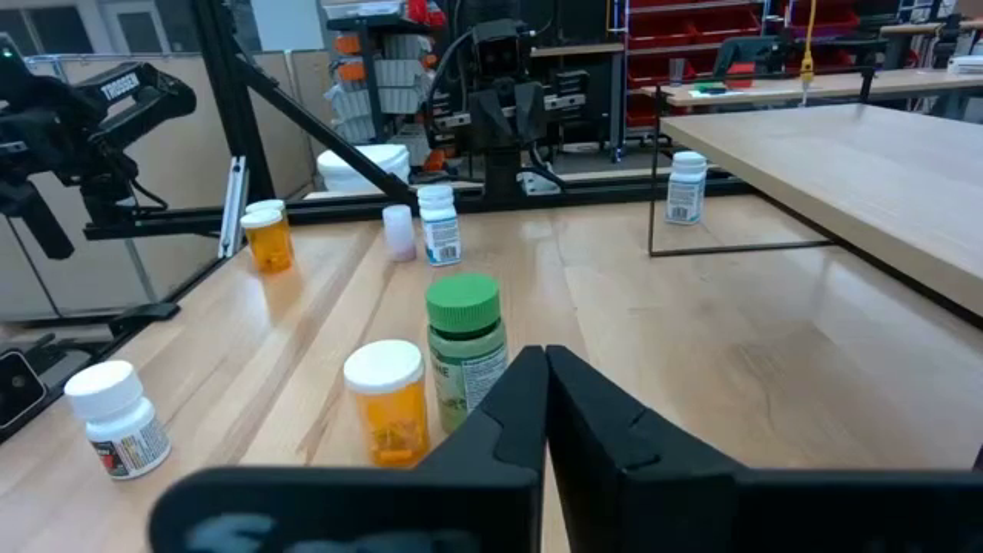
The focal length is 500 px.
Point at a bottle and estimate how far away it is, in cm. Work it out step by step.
Pixel: (469, 354)
Opposite edges: (432, 356), (505, 345)
Span in pixels = sqrt((505 - 432)^2 + (356 - 345)^2) = 74 px
Real span ≈ 4.2 cm
Depth = focal length * real span / span in pixels = 500 * 4.2 / 74 = 28.4 cm
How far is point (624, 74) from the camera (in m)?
4.069
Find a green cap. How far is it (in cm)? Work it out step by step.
Pixel: (463, 294)
Opposite edges: (428, 306), (498, 300)
Span in pixels = sqrt((498 - 428)^2 + (306 - 300)^2) = 70 px
Real span ≈ 3.8 cm
Depth = focal length * real span / span in pixels = 500 * 3.8 / 70 = 27.1 cm
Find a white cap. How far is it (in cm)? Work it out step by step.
Pixel: (384, 366)
Opposite edges: (344, 374), (421, 361)
Span in pixels = sqrt((421 - 344)^2 + (374 - 361)^2) = 78 px
Real span ≈ 4.3 cm
Depth = focal length * real span / span in pixels = 500 * 4.3 / 78 = 27.6 cm
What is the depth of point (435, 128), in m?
0.539
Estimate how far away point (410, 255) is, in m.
0.589
